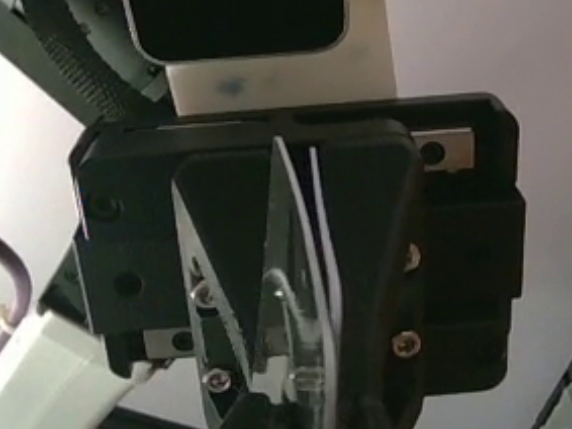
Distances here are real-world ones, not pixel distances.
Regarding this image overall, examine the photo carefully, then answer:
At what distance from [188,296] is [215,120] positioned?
4.0 centimetres

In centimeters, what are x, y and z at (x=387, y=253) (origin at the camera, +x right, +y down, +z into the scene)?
(1.7, 0.6, 13.5)

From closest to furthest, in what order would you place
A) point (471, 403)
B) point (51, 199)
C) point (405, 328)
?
point (405, 328), point (51, 199), point (471, 403)

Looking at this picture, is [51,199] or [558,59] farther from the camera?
[51,199]

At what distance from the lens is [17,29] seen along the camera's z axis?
238 mm

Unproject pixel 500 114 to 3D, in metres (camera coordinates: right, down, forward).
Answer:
(0.048, -0.022, 0.173)

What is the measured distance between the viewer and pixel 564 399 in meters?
0.73

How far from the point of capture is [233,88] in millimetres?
178

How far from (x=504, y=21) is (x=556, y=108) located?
0.283 feet

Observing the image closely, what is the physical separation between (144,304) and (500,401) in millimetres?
684

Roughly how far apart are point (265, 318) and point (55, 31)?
5.59 inches

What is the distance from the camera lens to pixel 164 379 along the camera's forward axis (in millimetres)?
812

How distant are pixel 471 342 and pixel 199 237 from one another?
2.99 inches

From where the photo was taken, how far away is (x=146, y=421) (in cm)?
83.8

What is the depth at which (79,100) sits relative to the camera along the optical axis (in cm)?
24.7

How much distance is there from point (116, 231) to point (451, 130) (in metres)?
0.08

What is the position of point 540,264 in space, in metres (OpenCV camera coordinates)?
(0.227, 0.043, 0.706)

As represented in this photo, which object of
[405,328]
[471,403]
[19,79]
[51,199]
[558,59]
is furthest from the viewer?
[471,403]

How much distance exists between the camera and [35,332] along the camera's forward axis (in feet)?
1.07

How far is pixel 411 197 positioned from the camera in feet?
0.48

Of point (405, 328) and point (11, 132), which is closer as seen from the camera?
point (405, 328)

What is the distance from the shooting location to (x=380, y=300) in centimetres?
12.8

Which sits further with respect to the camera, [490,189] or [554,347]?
[554,347]
